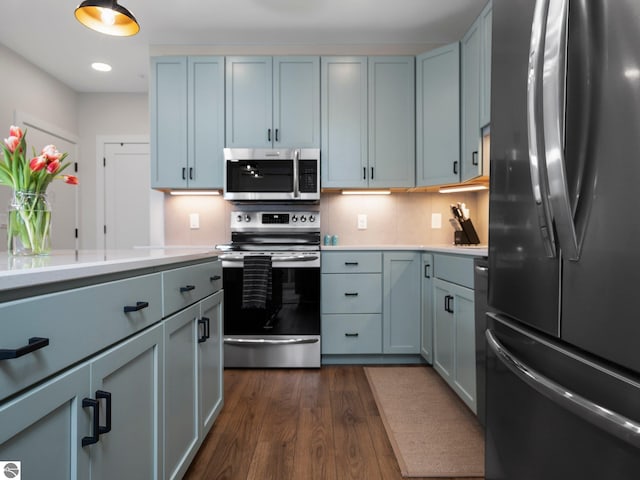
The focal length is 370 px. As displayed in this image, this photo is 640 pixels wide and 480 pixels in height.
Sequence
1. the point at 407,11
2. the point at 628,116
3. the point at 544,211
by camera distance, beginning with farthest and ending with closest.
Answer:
the point at 407,11
the point at 544,211
the point at 628,116

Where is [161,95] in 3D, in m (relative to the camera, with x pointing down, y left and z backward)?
(-1.20, 1.32, -3.06)

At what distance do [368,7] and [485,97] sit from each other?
3.62ft

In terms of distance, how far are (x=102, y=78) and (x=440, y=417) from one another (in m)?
4.52

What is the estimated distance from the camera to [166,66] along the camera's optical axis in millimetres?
3051

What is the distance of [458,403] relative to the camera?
216cm

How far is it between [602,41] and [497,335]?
0.64 m

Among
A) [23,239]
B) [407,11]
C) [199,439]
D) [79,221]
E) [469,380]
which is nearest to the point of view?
[23,239]

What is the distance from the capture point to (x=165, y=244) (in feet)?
11.1

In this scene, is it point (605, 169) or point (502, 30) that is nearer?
point (605, 169)

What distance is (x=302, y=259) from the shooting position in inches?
108

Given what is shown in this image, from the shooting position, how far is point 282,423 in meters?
1.93

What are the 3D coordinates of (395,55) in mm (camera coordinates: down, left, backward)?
(-1549, -634, -3084)

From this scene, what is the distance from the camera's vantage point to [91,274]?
78cm

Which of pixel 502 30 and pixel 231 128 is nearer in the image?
pixel 502 30

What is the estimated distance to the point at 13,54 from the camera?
11.2 feet

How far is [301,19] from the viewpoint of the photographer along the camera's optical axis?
2801 mm

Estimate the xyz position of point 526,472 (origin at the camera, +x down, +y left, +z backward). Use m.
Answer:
(0.48, -0.43, -0.77)

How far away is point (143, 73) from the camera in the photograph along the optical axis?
12.6 ft

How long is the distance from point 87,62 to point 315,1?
2478 mm

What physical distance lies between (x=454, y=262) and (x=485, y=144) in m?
0.90

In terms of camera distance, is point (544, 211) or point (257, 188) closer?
point (544, 211)

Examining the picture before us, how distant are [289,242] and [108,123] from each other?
9.74 ft
